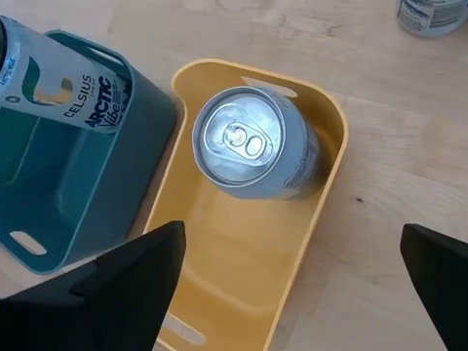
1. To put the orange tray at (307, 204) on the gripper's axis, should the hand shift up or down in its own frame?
Down
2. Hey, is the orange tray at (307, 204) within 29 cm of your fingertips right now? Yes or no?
Yes
